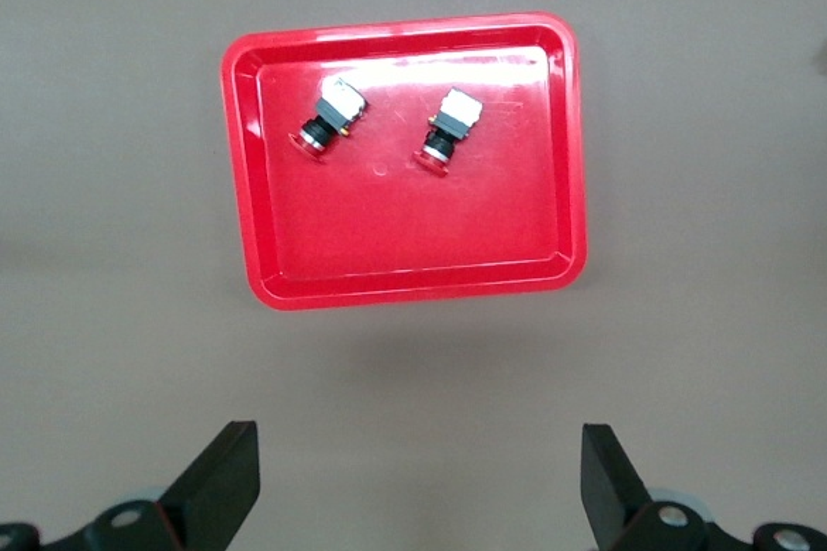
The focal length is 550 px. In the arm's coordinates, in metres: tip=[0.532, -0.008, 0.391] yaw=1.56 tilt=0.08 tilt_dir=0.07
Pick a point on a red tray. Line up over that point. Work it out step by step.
Red tray: at (356, 228)
Going straight down, the gripper lands at: (444, 223)
Offset right in the image ~ -0.088 m
Offset up in the image ~ -0.004 m
Image right, in the arm's axes = (cos(yaw), sin(yaw)) = (cos(1.56), sin(1.56)) = (0.011, 1.000)
Image up, in the arm's axes = (-sin(yaw), cos(yaw)) = (-1.000, 0.011)
Move = offset right * image right + offset up * image up = -0.088 * (0.011, 1.000) + (-0.004) * (-1.000, 0.011) = (0.003, -0.088) m
Goal = tip + move = (0.532, -0.008) + (0.003, -0.088) = (0.535, -0.096) m
Distance to move = sqrt(0.003**2 + (-0.088)**2) = 0.088 m
Lined up before the move (within 0.02 m)? 0.088 >= 0.02, so no
